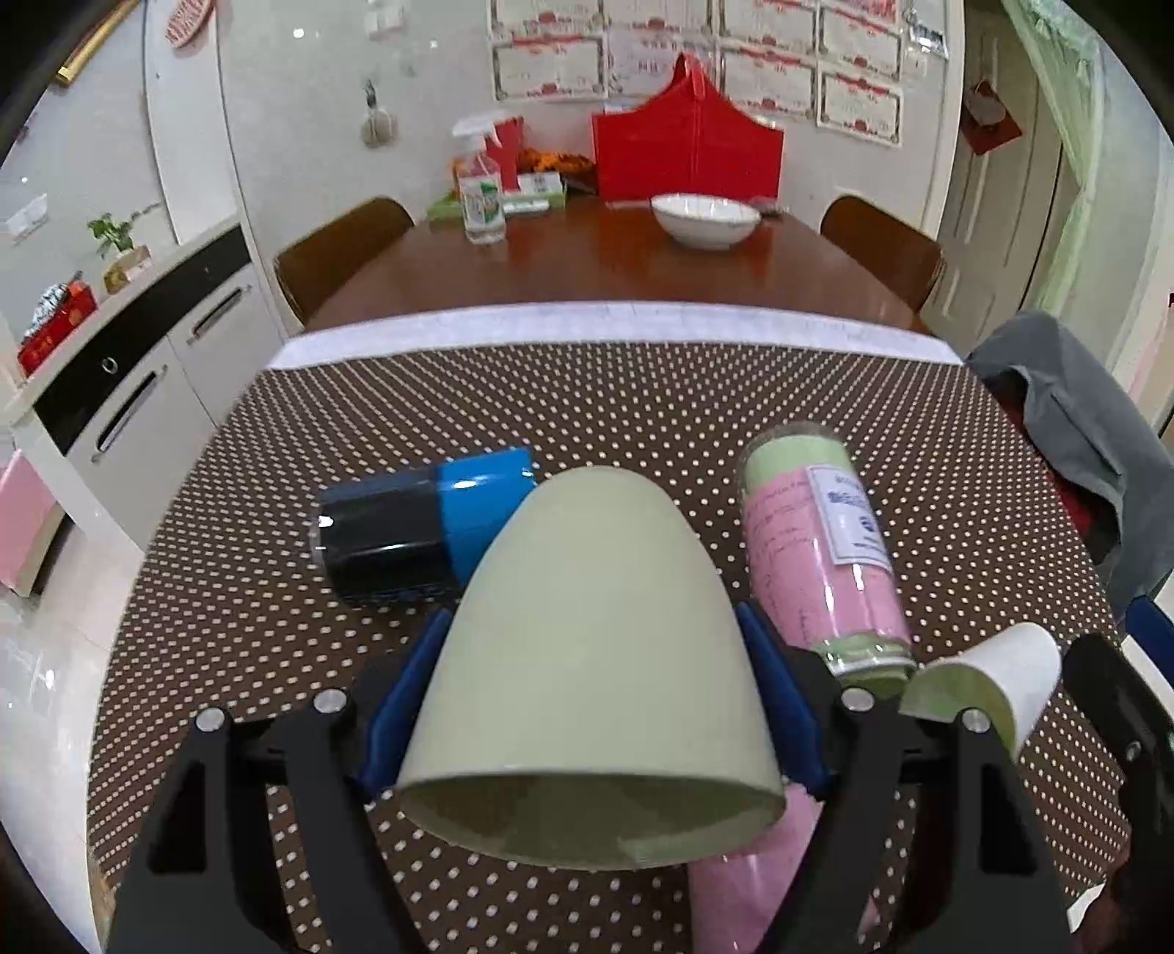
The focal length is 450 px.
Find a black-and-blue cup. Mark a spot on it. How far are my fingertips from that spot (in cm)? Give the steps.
Where the fingertips would meet: at (590, 610), depth ~ 13.1 cm
Black-and-blue cup: at (419, 522), depth ~ 18.9 cm
Forward = object depth - fingertip depth = 18.9 - 13.1 = 5.8 cm
Right of the fingertips ~ -7.6 cm
Down from the fingertips ~ -2.2 cm
Straight-line distance = sqrt(forward**2 + right**2 + down**2) = sqrt(5.8**2 + (-7.6)**2 + (-2.2)**2) = 9.8 cm
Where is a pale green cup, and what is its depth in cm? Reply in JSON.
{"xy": [588, 661], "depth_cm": 7.4}
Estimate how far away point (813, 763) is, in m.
0.060
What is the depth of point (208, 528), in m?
0.260
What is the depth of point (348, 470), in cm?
29.7
